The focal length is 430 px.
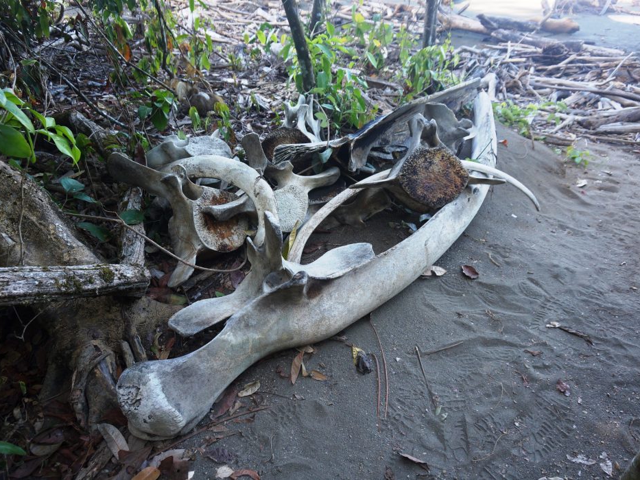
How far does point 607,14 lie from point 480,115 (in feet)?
33.7

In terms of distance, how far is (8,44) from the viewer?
120 inches

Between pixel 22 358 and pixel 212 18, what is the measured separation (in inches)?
293

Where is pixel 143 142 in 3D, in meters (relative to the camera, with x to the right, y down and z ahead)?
(-1.26, -0.69, 3.06)

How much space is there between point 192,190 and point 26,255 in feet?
3.15

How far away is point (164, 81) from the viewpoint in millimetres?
4421

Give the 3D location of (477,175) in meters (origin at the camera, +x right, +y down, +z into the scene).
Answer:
(1.26, -0.51, 3.46)

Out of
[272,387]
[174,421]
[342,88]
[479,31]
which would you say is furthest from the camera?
[479,31]

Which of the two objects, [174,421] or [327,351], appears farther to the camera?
[327,351]

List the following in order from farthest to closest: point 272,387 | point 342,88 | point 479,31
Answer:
point 479,31
point 342,88
point 272,387

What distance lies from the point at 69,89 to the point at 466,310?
13.2 feet

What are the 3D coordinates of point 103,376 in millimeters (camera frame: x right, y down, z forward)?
(-956, 602, 1906)

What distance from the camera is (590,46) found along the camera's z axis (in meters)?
8.32

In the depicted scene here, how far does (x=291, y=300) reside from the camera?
2.13 metres

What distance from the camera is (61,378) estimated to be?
2.00 metres

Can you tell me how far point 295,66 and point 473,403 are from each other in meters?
3.64

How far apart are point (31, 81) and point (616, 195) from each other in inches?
191

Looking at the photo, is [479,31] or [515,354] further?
[479,31]

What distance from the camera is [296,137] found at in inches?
133

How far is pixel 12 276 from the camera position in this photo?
1.54 m

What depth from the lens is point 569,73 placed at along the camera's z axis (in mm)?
7400

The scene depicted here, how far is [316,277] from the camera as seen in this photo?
2172 millimetres

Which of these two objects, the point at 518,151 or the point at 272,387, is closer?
the point at 272,387
